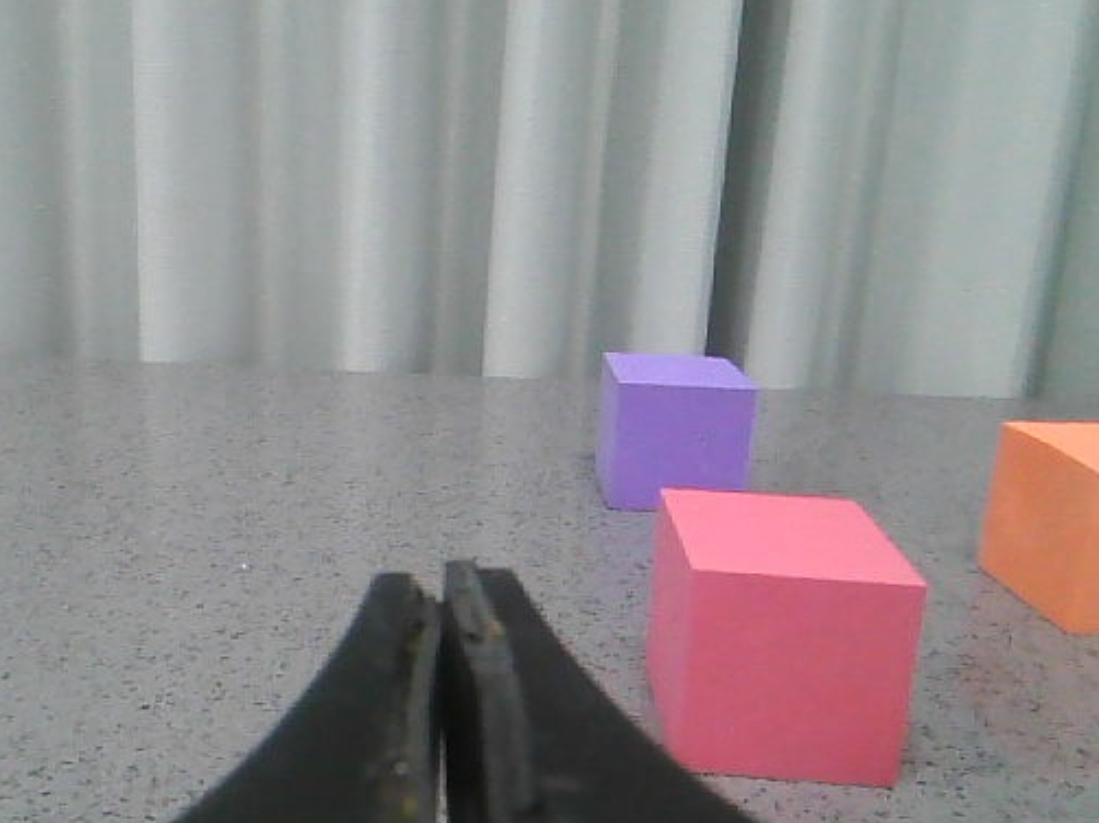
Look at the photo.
Query: Should the photographer's focus distance for the purple cube @ (677, 412) be set nearer or farther compared with that for the reddish-pink cube @ (782, 600)?
Result: farther
Query: If the camera faces along -z, as in OpenGL, which would have the smaller z coordinate, the reddish-pink cube @ (782, 600) or the purple cube @ (677, 412)?
Result: the purple cube
Query: Imagine looking back at the camera from the far side of the scene. Would the reddish-pink cube @ (782, 600) be on your right or left compared to the orange cube @ (1060, 517)?
Result: right
Query: If the purple cube @ (677, 412) tows the orange cube @ (1060, 517) behind it, which way is the pair heading in the image, right or left?
Result: left
